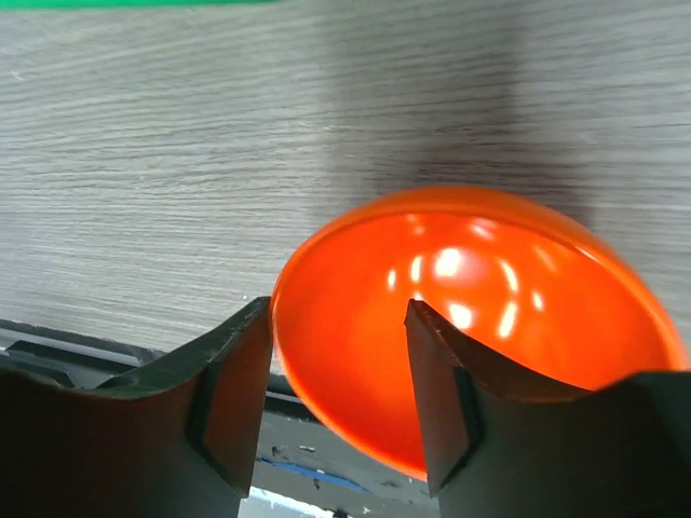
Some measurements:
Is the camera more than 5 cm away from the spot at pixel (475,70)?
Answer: Yes
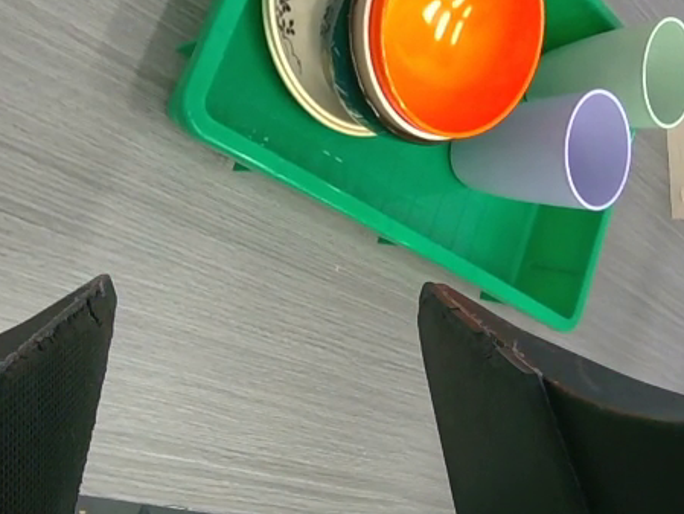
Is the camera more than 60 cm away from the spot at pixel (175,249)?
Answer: No
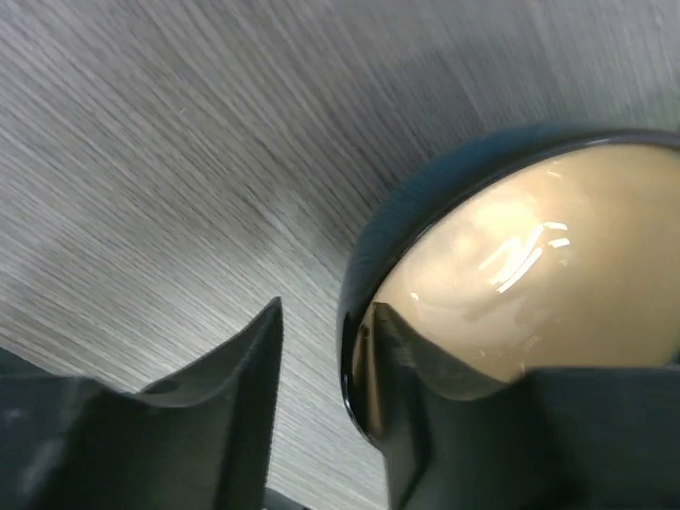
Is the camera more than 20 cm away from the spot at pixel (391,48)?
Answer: No
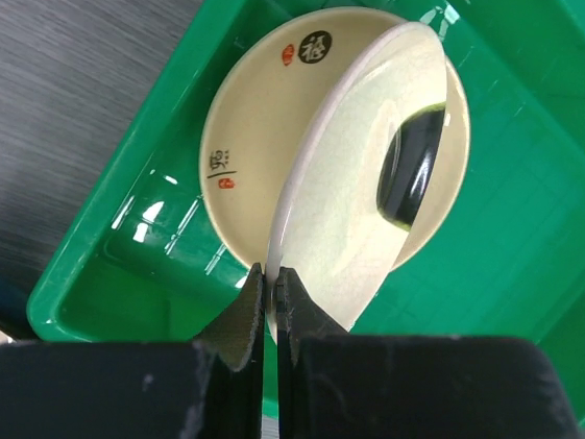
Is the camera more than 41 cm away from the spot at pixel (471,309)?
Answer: No
